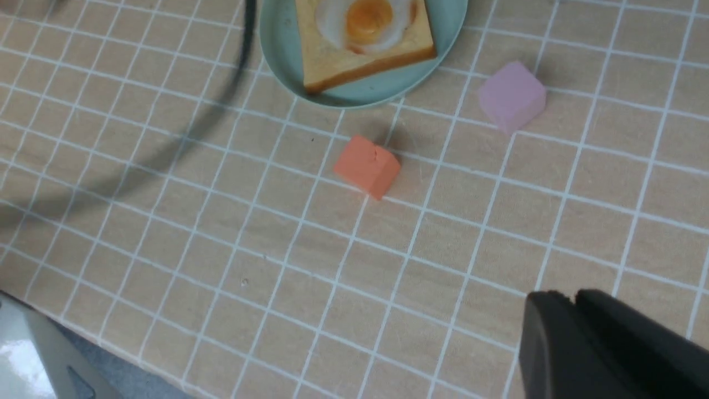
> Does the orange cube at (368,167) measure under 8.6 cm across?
Yes.
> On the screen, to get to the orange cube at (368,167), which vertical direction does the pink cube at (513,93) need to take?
Down.
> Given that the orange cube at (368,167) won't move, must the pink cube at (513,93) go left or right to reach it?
Left.
